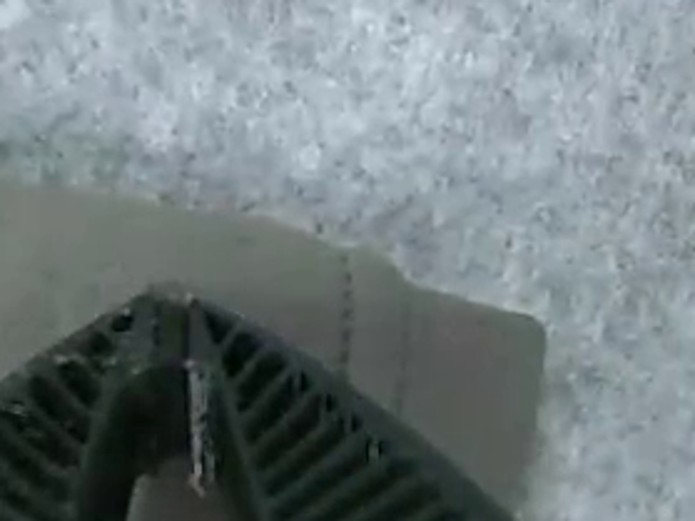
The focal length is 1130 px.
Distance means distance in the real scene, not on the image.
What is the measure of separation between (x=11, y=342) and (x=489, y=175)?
0.213 ft

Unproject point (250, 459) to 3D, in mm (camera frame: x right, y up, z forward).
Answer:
(-9, -18, 106)

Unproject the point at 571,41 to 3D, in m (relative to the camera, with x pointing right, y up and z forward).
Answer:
(0.030, 0.029, 0.152)

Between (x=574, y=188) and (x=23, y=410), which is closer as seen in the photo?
(x=23, y=410)

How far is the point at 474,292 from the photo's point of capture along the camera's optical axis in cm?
15.2

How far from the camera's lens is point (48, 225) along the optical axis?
13.4 cm

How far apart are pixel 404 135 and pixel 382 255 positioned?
16 millimetres

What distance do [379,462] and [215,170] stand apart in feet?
0.181

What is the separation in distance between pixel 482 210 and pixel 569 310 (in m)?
0.018

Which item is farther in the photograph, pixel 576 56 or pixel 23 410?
pixel 576 56

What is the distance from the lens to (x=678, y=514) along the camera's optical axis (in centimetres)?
15.8

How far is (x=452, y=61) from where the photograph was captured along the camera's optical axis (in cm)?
14.9

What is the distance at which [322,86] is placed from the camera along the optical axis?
0.482ft

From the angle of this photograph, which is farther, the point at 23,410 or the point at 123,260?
the point at 123,260

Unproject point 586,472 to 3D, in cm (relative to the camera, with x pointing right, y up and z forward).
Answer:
(3.2, -2.8, 15.6)

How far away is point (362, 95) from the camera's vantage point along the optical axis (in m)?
0.148

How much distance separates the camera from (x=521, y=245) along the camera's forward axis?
15.2 centimetres

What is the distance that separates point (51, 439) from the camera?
105 mm

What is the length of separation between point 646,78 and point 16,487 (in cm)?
9.9

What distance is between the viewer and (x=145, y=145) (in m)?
0.144
